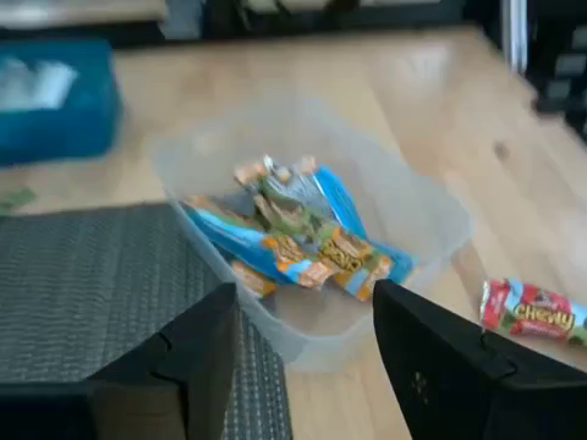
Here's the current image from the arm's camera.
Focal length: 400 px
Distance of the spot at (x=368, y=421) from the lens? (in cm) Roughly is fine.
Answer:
roughly 25 cm
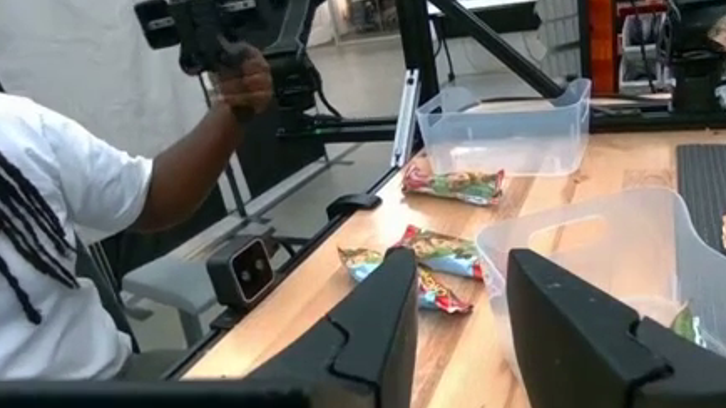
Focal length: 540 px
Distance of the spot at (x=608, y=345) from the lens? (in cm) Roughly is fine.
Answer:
roughly 6 cm
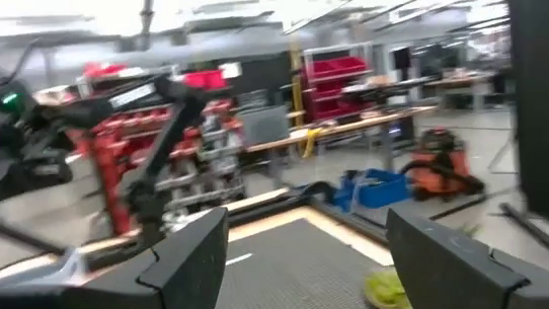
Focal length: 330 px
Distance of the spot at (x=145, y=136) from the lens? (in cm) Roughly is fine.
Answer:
roughly 228 cm
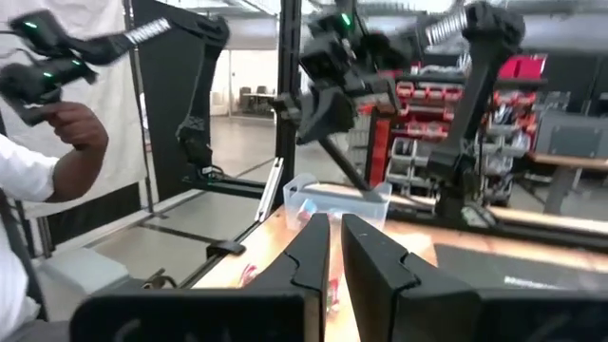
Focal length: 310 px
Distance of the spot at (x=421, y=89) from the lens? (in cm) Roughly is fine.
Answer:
roughly 211 cm
